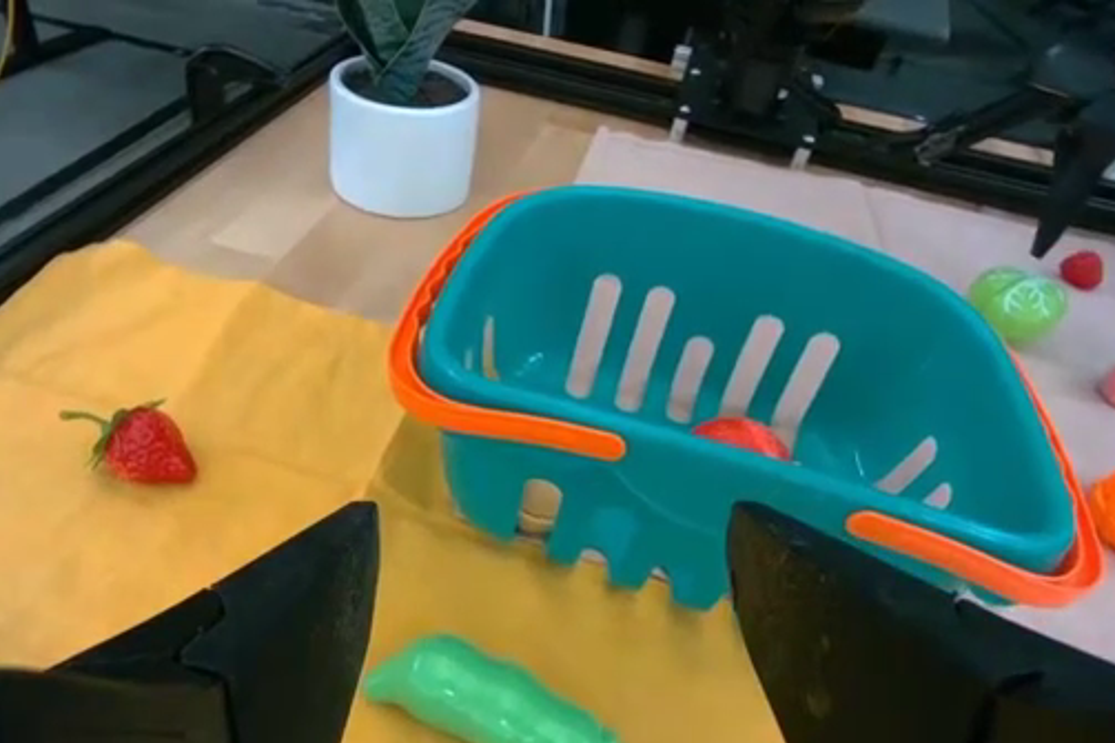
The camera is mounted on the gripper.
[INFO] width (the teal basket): 8.8 inches
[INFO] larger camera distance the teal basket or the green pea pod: the teal basket
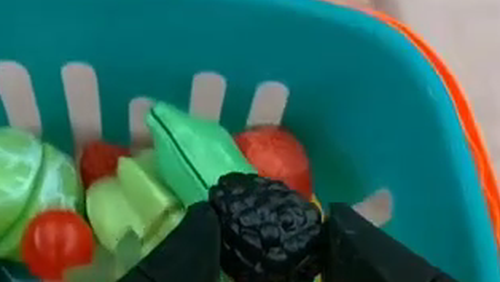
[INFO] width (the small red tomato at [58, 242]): 1.0 inches
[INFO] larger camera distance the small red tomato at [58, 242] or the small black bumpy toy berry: the small red tomato
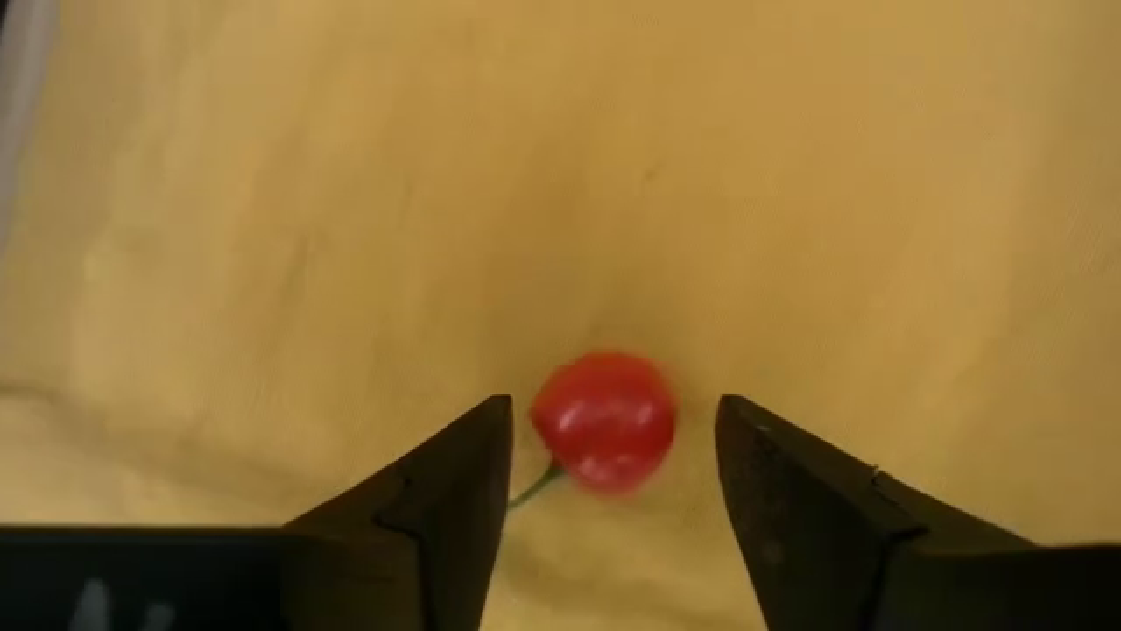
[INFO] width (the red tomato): 1.0 inches
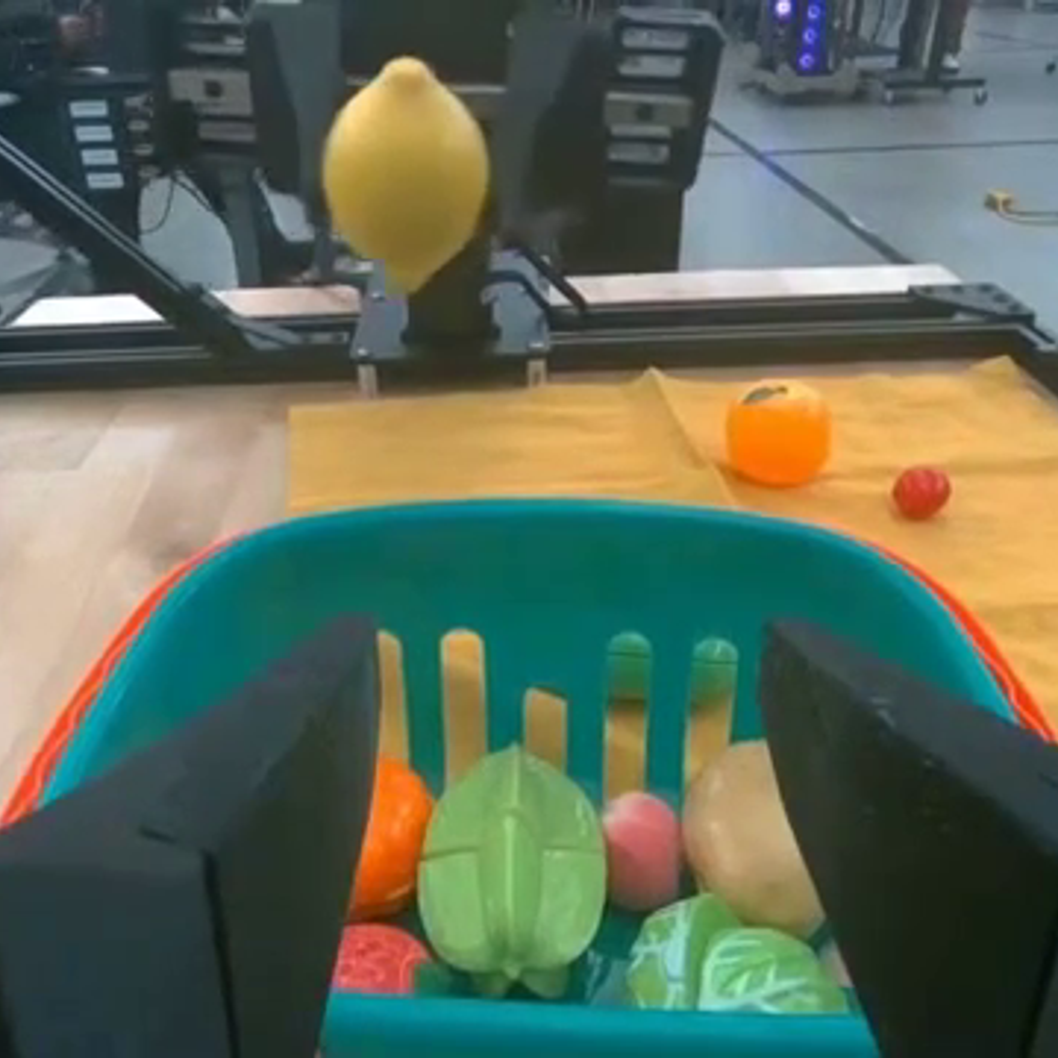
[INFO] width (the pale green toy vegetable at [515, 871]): 2.0 inches
